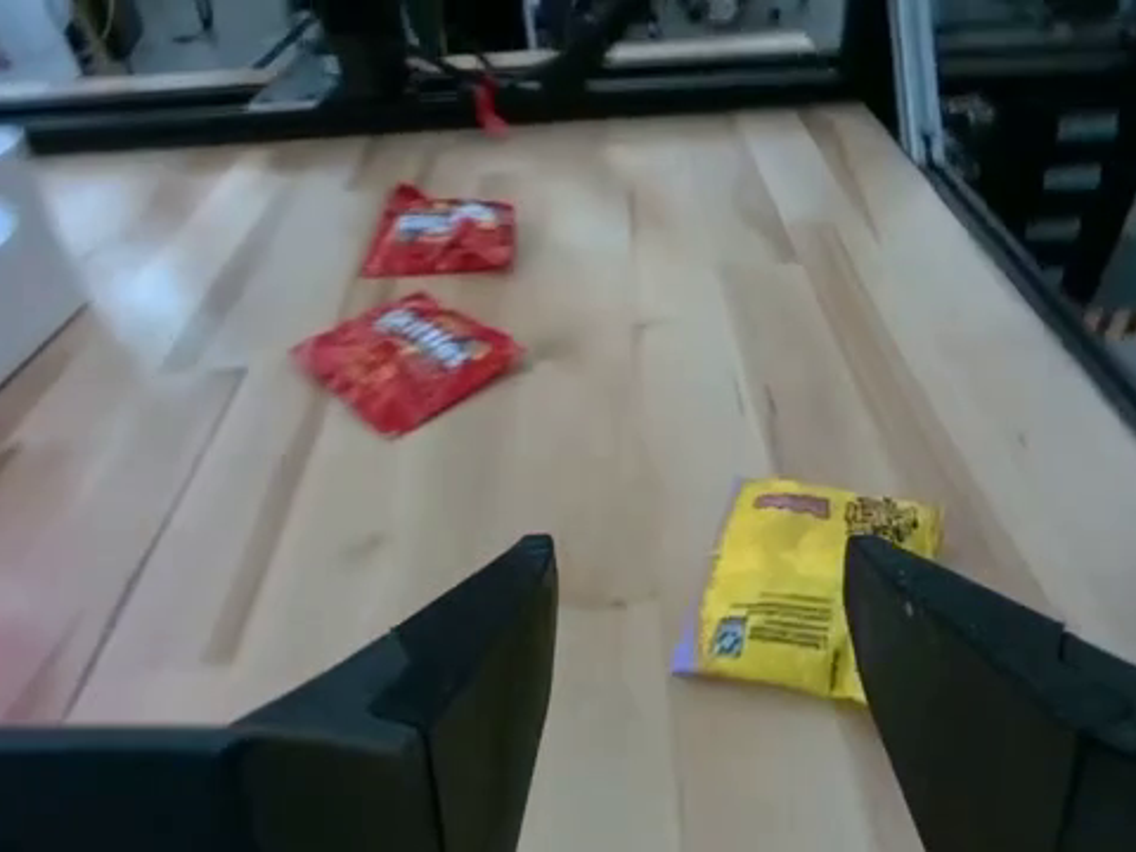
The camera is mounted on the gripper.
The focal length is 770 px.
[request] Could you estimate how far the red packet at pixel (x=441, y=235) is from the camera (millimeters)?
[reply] About 409 millimeters from the camera.
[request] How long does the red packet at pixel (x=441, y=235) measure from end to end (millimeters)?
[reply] About 77 millimeters.
